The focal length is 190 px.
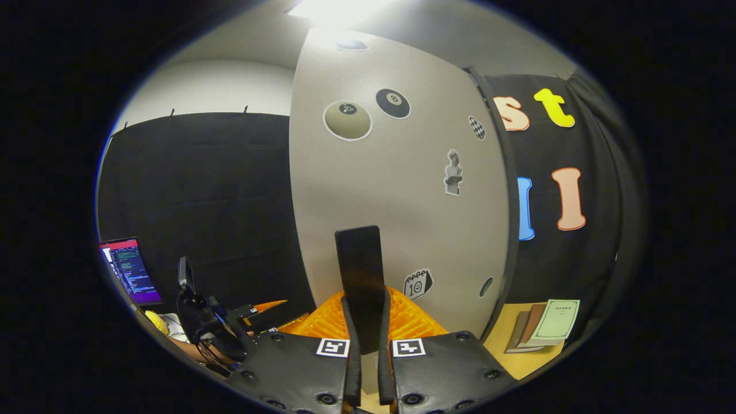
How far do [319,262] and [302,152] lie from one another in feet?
0.321

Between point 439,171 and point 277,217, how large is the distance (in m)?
0.596

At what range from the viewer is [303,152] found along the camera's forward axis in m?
0.131

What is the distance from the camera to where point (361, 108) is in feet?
0.514

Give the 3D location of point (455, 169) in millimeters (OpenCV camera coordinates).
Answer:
(108, -59, 207)

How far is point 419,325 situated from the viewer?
85 millimetres

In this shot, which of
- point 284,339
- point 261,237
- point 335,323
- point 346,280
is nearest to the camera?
point 284,339

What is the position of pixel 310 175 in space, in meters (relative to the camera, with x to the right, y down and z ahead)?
(-0.045, -0.032, 0.134)

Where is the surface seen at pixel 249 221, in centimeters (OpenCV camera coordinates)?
(-43.4, 4.3, 56.4)

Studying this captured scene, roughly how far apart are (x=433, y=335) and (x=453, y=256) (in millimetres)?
155

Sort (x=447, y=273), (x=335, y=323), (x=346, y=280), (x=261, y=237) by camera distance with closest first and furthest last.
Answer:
1. (x=335, y=323)
2. (x=346, y=280)
3. (x=447, y=273)
4. (x=261, y=237)

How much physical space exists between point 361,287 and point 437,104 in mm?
261

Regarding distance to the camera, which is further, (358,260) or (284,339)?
(358,260)

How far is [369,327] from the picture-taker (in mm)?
117

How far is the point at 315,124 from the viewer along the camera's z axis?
0.137 metres

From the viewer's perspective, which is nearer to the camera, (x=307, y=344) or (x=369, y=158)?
(x=307, y=344)

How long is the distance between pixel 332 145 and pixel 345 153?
1.4 cm

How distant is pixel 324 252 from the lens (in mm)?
135

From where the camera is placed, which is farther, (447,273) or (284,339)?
(447,273)

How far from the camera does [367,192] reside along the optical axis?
0.160m

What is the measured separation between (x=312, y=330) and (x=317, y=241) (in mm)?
73

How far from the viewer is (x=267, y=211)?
59.6 cm

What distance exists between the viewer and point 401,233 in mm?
173
